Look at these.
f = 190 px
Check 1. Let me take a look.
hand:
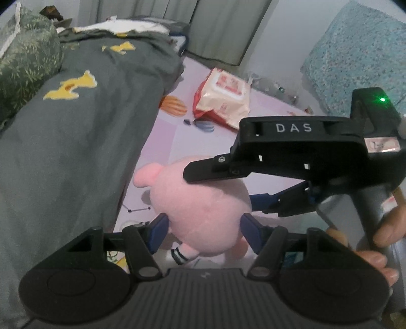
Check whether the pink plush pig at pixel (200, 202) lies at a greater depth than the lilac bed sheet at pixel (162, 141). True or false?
false

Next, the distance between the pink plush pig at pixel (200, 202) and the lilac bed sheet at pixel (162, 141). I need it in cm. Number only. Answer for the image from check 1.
16.1

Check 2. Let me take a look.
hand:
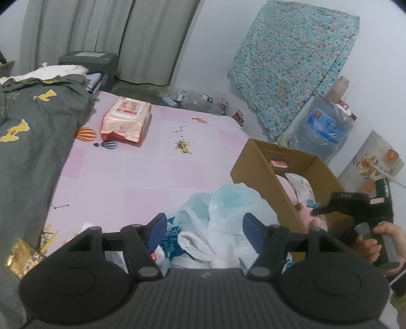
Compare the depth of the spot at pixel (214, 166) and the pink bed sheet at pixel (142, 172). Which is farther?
spot at pixel (214, 166)

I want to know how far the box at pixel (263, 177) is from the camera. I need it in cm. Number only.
35.8

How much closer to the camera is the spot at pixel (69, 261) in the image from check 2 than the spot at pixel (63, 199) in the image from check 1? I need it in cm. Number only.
8.3

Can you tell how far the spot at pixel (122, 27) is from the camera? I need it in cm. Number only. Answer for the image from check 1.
41.0

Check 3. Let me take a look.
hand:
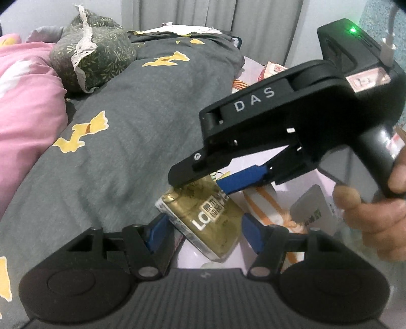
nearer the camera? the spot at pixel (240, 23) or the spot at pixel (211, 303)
spot at pixel (211, 303)

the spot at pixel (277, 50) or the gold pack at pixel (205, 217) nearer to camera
gold pack at pixel (205, 217)

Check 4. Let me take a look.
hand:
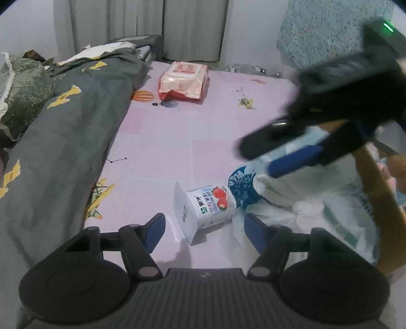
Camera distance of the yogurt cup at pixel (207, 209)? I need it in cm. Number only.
19.8

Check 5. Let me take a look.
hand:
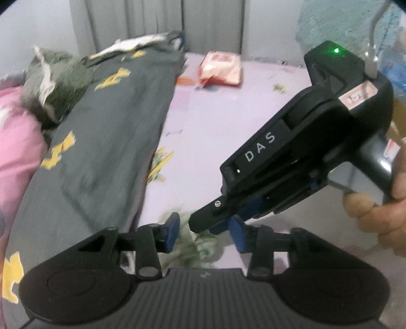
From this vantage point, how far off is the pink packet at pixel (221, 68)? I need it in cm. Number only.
43.9

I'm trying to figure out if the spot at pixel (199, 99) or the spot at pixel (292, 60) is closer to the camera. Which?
spot at pixel (199, 99)

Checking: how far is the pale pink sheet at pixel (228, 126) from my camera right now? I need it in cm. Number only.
34.3

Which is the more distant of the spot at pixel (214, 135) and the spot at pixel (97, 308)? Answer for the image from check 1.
spot at pixel (214, 135)

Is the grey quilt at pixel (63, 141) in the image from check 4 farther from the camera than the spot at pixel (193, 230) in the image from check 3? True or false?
true

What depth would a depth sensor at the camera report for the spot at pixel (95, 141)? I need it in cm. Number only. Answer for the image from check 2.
39.1

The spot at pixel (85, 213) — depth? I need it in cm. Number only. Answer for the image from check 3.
12.4

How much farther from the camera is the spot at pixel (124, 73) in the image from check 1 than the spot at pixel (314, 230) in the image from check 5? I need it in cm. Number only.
4.1

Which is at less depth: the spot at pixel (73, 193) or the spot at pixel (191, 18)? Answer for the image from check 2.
spot at pixel (73, 193)

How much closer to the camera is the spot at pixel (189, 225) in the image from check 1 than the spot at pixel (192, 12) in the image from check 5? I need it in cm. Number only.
143.2

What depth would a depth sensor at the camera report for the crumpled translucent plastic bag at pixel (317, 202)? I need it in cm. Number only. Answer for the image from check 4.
16.8

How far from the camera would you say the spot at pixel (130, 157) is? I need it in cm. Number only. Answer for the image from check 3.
16.6

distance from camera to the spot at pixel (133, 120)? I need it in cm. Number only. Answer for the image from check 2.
43.1

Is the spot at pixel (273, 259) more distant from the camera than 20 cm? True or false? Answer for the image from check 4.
false

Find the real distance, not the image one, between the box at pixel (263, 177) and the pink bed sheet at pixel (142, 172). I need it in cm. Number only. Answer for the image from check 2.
24.9

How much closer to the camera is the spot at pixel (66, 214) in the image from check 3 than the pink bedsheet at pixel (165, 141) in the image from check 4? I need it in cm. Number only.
20.6

